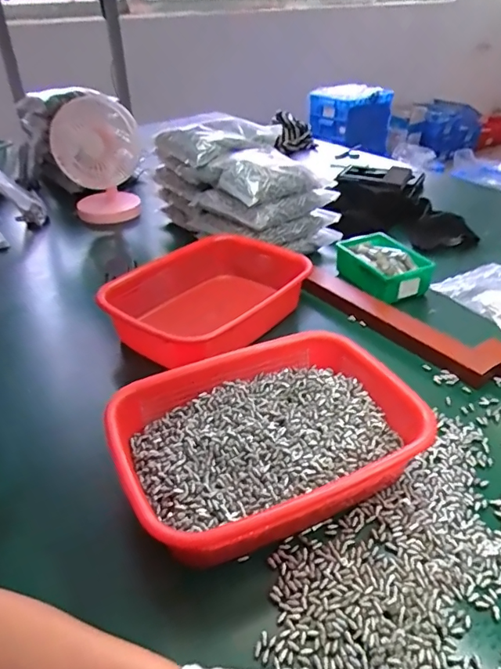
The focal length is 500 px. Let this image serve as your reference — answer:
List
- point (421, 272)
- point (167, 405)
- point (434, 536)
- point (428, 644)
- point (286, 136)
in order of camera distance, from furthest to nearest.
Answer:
point (286, 136), point (421, 272), point (167, 405), point (434, 536), point (428, 644)

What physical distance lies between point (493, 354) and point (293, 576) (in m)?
0.388

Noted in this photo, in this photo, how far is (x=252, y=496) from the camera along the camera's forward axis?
17.56 inches

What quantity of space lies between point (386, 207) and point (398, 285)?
333mm

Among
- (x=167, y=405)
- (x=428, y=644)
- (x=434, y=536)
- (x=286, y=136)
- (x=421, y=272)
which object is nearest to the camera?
(x=428, y=644)

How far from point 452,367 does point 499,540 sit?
24.6cm

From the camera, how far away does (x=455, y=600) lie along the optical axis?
39.5 centimetres

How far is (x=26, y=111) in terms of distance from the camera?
123.8cm

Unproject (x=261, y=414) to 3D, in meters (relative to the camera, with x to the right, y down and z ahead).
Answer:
(0.011, 0.083, 0.519)

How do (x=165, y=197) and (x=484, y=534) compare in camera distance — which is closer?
(x=484, y=534)

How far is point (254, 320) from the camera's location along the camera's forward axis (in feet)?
2.126

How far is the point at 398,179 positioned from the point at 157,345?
2.703 ft

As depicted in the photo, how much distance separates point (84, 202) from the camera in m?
1.097

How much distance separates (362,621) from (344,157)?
1.316 m

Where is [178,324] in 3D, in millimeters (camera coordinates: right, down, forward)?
(-115, -16, 796)

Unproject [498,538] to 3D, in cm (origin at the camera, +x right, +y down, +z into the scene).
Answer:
(21.9, 18.0, 43.9)

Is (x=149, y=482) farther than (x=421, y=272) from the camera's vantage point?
No

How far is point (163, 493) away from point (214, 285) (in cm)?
45.5

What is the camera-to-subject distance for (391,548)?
435mm

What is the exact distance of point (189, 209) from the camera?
36.62 inches

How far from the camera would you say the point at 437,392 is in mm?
604

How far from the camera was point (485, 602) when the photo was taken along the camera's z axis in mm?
396

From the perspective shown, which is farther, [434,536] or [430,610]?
[434,536]
